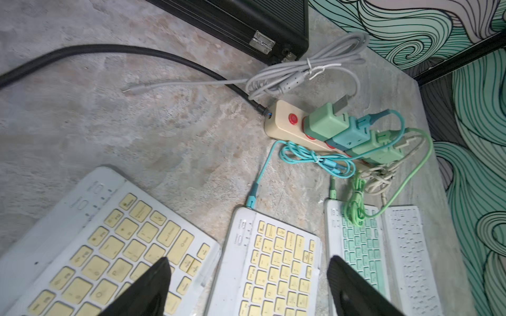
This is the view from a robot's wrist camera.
**Estimate the left/right move needed to align the gripper with the keyboard seen at (266, 281). No need to be exact.**
right 0.02 m

**how far forward along the gripper's axis is the keyboard seen at (266, 281) relative to the finger tips
No need to be exact.**
0.07 m

